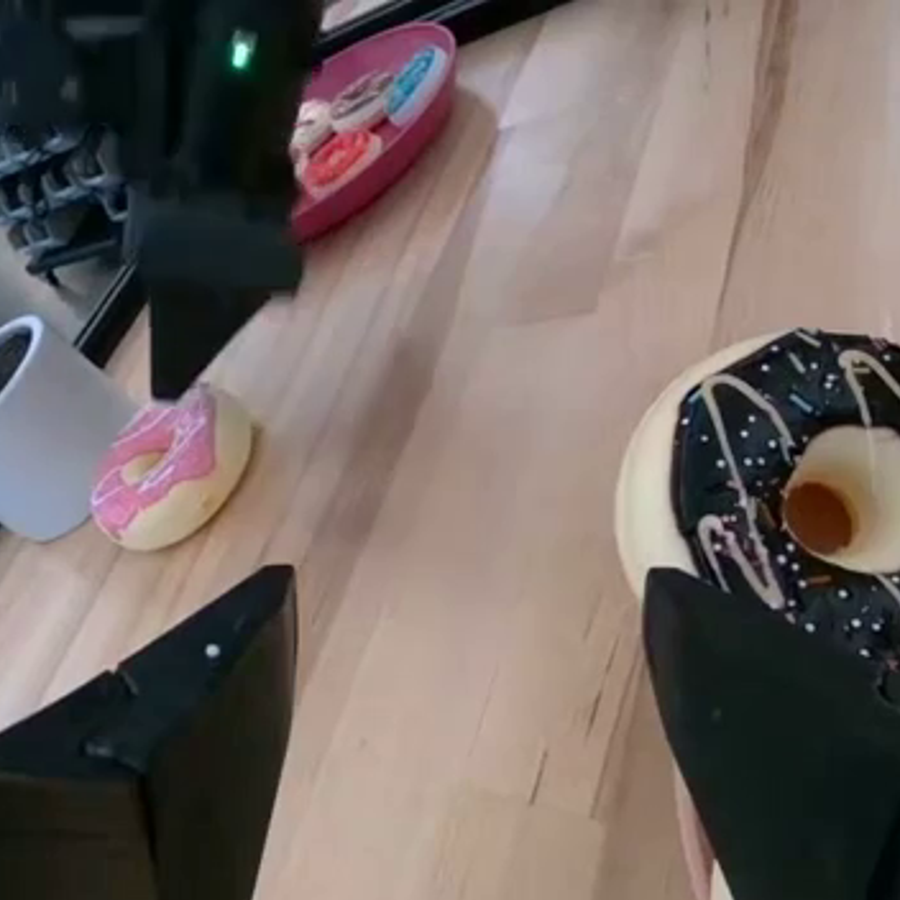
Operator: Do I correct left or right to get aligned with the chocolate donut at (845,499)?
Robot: Pretty sure it's right.
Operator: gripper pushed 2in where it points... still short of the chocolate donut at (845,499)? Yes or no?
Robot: Yes.
